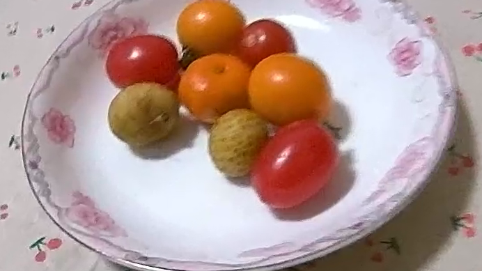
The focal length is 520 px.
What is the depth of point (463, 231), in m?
0.187
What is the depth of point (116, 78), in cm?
24.0
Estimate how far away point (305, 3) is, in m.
0.255
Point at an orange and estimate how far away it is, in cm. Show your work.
Location: (288, 89)
Edge pixels: (248, 94), (328, 83)
Span in pixels = √((328 - 248)² + (94 - 83)²) = 81 px
Real span ≈ 3.3 cm
Depth = focal length · real span / span in pixels = 520 · 3.3 / 81 = 21.2 cm
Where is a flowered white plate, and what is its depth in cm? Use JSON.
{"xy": [160, 208], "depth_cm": 21.6}
